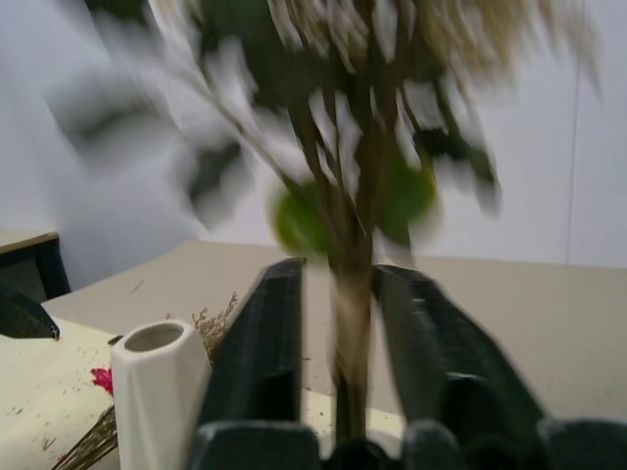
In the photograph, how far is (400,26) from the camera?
8.2 cm

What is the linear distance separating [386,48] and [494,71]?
0.032 m

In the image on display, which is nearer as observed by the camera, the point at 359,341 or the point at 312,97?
the point at 312,97

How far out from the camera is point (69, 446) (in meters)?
0.328

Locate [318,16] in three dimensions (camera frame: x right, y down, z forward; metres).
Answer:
(0.002, -0.044, 0.079)

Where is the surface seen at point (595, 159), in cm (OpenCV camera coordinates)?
(37.0, -9.6, 49.7)

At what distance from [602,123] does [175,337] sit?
55.3 cm

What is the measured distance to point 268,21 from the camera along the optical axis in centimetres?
8.0

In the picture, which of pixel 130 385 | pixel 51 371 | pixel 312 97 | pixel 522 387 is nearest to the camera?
pixel 522 387

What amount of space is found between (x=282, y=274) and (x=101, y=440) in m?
0.338

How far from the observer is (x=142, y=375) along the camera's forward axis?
185 mm

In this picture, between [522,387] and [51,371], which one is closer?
[522,387]

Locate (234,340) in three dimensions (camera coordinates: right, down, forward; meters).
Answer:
(-0.013, 0.019, 0.067)

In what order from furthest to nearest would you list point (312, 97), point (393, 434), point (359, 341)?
1. point (393, 434)
2. point (359, 341)
3. point (312, 97)

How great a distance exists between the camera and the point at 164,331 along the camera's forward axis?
21.7 cm

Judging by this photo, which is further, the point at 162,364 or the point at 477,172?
the point at 162,364

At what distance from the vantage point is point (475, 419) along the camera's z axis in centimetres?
6.1

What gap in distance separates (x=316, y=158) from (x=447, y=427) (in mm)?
61

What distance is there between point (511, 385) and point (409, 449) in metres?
0.024

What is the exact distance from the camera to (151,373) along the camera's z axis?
0.609 ft

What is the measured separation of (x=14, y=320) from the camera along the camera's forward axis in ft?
0.663

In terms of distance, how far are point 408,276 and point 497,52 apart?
0.059 meters

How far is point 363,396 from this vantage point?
11.3cm
